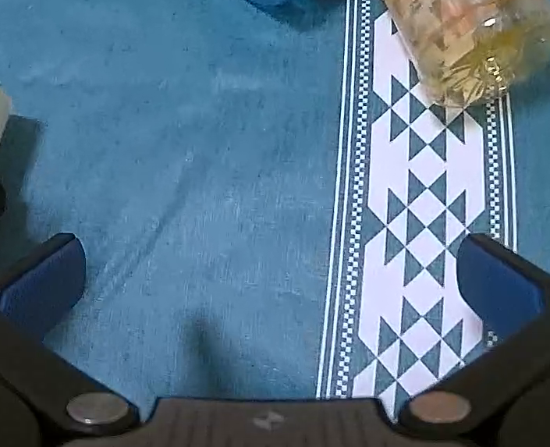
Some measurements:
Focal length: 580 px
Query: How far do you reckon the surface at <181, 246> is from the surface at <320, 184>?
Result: 2.2 inches
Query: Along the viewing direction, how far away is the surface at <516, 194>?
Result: 8.0 inches
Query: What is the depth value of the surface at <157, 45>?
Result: 9.6 inches
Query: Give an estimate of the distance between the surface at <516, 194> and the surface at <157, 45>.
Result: 6.4 inches
